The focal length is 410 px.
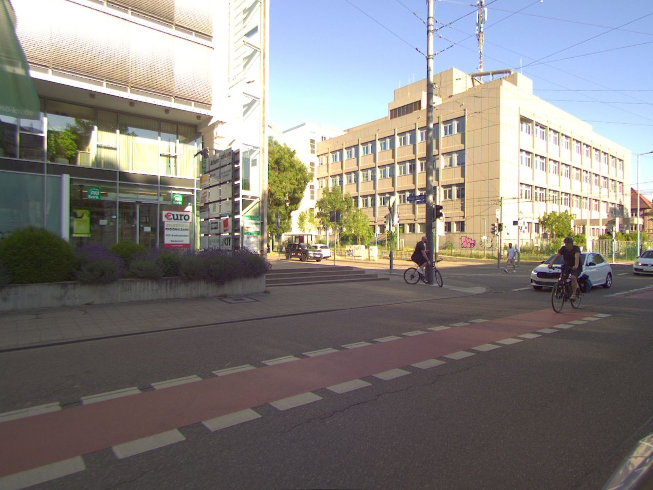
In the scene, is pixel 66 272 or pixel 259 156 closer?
pixel 66 272

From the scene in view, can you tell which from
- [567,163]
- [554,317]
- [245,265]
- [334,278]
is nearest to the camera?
[554,317]

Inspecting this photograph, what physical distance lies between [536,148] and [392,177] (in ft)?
71.3

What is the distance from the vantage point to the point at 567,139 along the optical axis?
67.9 metres

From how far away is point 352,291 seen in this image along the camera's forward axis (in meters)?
13.1

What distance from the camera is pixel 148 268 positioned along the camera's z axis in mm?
10189

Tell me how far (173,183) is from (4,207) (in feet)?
22.3

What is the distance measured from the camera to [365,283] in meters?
15.4

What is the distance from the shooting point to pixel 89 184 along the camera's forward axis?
60.0 ft

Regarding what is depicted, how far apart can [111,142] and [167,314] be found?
44.0 ft

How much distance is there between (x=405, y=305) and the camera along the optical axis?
422 inches

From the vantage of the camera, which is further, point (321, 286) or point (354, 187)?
point (354, 187)

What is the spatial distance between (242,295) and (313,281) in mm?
3771

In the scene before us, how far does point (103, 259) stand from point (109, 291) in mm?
746

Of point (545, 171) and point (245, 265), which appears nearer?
point (245, 265)

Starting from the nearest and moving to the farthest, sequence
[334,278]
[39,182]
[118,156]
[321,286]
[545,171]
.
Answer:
1. [321,286]
2. [334,278]
3. [39,182]
4. [118,156]
5. [545,171]

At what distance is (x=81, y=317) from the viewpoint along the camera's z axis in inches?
321

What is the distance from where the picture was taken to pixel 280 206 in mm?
33946

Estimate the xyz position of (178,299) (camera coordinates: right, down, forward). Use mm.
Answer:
(-3838, 1364, 10570)

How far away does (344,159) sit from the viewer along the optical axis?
77191 millimetres

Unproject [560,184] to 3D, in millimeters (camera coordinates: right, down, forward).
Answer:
(37548, -9316, 64835)

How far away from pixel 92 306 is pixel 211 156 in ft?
18.9

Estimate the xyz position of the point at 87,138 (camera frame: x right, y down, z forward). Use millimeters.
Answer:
(-11311, -4856, 19155)
